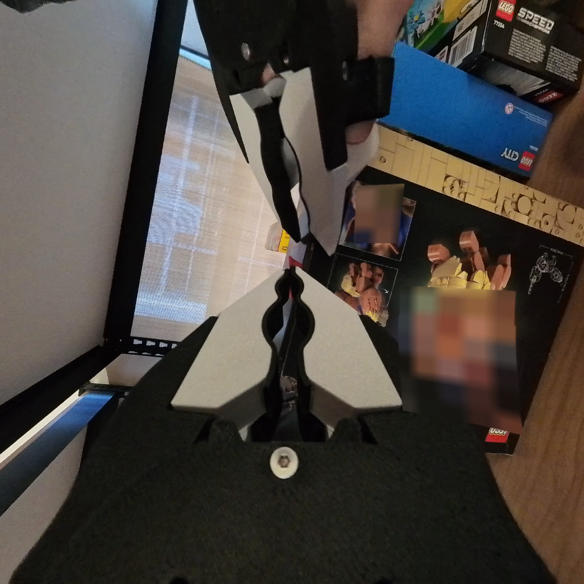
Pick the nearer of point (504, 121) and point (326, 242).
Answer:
I'd say point (326, 242).
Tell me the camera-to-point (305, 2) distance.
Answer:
Looks like 8.8 centimetres.
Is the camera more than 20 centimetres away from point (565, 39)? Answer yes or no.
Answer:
Yes.
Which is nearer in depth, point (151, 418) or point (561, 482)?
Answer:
Pretty sure it's point (151, 418).
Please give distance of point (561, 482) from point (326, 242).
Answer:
About 32.0 centimetres.
